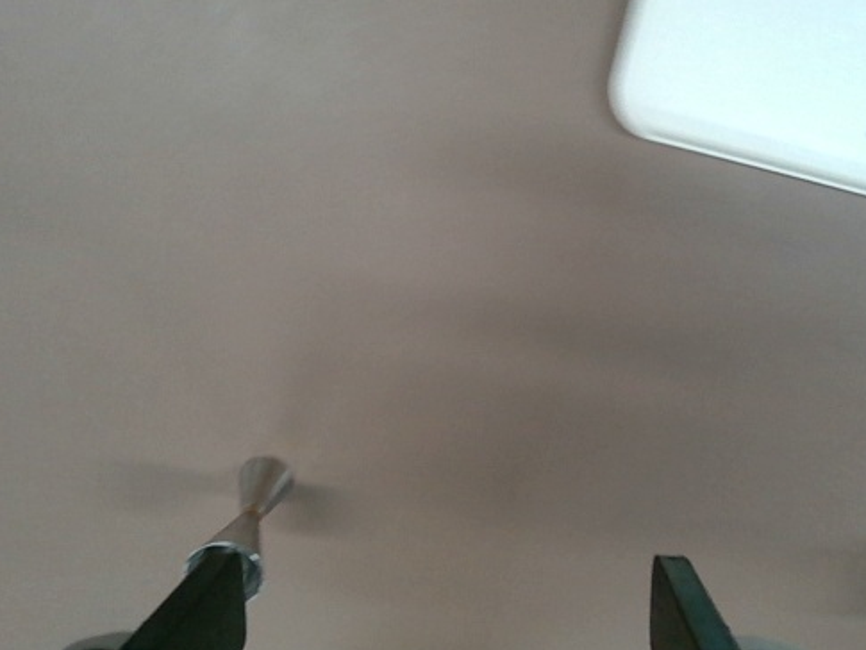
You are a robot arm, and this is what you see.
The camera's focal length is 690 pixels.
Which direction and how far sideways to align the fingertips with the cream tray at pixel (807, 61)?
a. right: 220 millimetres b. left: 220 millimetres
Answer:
a. right: 220 millimetres
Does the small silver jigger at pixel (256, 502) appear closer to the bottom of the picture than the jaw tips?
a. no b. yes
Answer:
a. no
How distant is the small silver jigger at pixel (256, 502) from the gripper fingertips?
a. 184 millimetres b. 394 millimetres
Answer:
b. 394 millimetres
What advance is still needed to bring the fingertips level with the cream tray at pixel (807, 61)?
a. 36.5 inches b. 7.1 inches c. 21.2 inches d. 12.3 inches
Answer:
d. 12.3 inches
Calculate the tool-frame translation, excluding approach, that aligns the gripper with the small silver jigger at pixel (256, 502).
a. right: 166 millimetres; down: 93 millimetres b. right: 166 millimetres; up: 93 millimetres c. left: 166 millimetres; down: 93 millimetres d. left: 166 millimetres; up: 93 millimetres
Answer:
c. left: 166 millimetres; down: 93 millimetres
